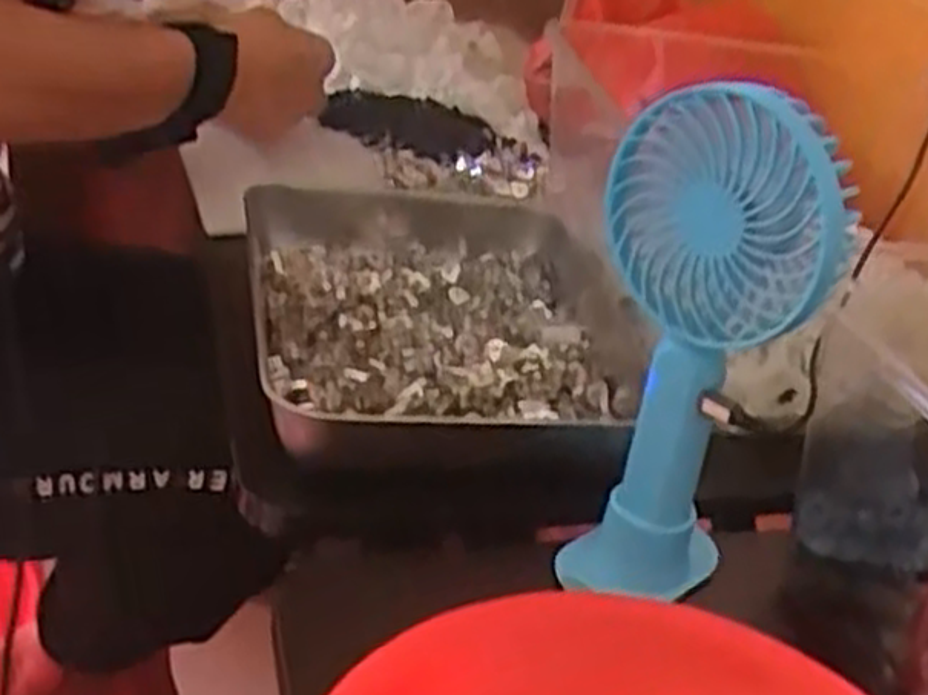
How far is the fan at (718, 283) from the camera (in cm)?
47.0
